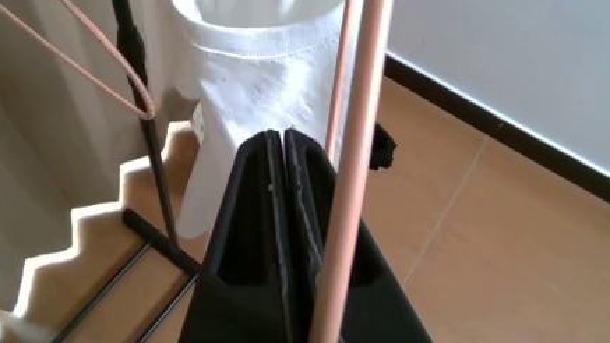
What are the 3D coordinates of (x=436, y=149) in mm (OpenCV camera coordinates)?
(441, -75, 1634)

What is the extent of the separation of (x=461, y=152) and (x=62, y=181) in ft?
4.190

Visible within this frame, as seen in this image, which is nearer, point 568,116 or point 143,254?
point 143,254

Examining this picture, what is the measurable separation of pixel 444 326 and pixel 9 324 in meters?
1.165

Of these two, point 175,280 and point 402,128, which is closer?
point 175,280

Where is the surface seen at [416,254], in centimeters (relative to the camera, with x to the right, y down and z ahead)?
(32.3, 24.6, 140.6)

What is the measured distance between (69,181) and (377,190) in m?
0.925

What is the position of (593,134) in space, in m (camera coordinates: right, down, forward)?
(0.877, -0.114, 1.517)

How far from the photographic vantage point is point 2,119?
78.7 centimetres

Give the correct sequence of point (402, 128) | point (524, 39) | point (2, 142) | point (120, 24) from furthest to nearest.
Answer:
point (402, 128), point (524, 39), point (2, 142), point (120, 24)

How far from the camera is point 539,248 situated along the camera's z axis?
1483mm

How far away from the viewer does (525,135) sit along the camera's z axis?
1625mm

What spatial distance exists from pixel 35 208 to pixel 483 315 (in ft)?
3.957

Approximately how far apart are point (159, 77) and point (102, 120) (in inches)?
8.67

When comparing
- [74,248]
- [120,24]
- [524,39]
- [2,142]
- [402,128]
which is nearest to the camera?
[120,24]

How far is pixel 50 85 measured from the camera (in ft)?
2.668

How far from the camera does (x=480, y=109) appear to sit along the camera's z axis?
166.0 centimetres

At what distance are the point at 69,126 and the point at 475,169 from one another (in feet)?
4.183

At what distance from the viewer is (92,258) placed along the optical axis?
1.223 m

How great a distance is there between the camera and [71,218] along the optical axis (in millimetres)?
1189

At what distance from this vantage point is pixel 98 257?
1.229 metres

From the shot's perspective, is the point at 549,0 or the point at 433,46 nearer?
the point at 549,0

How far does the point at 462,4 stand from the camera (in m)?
1.445
